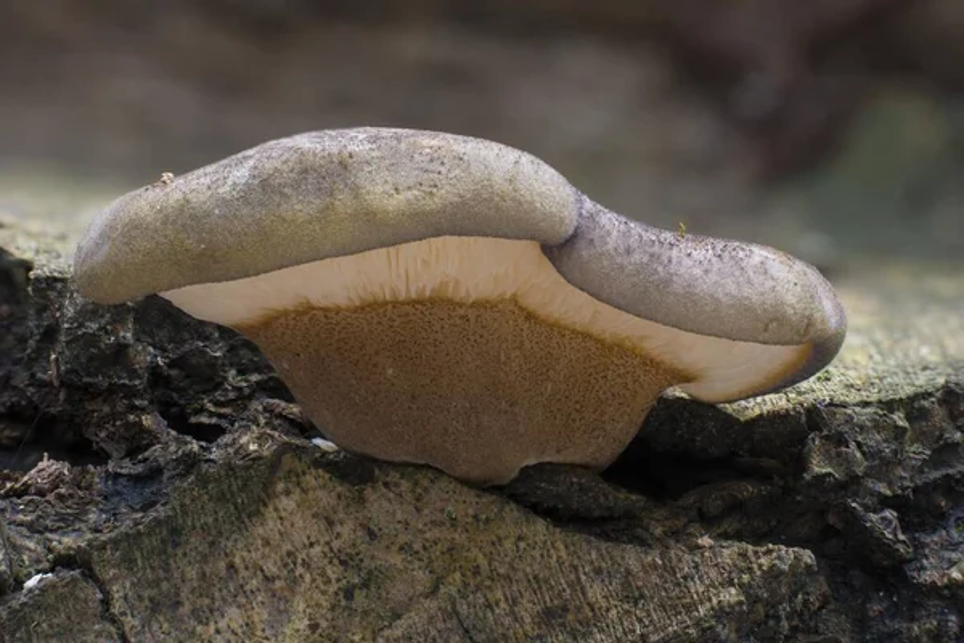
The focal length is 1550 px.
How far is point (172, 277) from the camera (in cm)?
12.0
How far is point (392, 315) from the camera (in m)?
0.132
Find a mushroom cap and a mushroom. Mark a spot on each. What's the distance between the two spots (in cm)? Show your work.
Mushroom cap: at (460, 200), depth ≈ 11.8 cm
Mushroom: at (461, 296), depth ≈ 13.0 cm
Difference across the image ≈ 0.7 cm
Depth difference = 13.0 - 11.8 = 1.2 cm
Distance = sqrt(difference across the image^2 + depth difference^2) = sqrt(0.7^2 + 1.2^2) = 1.4 cm
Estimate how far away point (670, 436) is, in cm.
15.4
